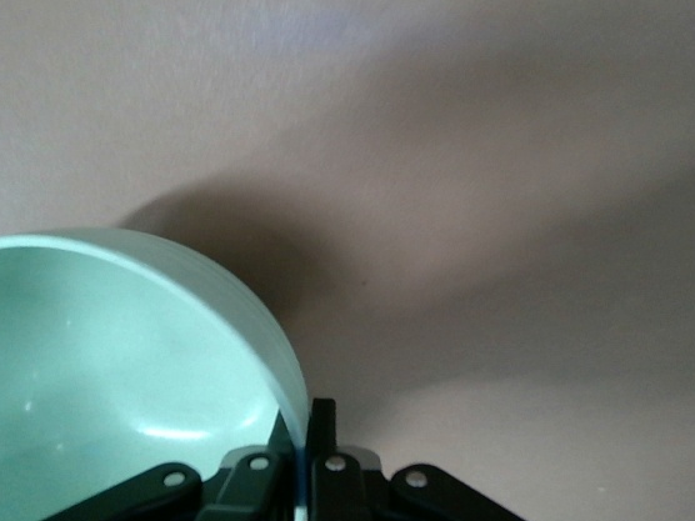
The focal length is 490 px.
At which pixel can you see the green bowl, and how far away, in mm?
(89,362), 179 mm

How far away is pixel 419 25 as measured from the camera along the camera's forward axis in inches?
5.39

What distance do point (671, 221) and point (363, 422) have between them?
13.3 centimetres

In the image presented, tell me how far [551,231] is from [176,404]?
0.149 metres

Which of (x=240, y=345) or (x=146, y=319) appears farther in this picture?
(x=146, y=319)

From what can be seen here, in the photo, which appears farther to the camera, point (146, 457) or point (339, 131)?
point (146, 457)

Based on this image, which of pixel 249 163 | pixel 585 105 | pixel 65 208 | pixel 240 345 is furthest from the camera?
pixel 65 208

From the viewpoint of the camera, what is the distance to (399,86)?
145 millimetres

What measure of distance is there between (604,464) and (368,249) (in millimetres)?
126

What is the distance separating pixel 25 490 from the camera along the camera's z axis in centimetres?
16.2

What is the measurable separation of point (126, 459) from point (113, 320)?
0.052 m

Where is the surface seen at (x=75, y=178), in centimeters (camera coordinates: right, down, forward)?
(-10.1, -3.1, 17.6)

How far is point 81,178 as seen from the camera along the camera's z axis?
0.577 ft

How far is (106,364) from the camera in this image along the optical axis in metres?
0.181

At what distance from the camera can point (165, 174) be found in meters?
0.169

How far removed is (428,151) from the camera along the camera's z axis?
0.151 metres

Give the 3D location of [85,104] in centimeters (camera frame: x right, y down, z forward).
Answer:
(-9.0, -5.4, 16.4)

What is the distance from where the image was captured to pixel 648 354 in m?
0.166
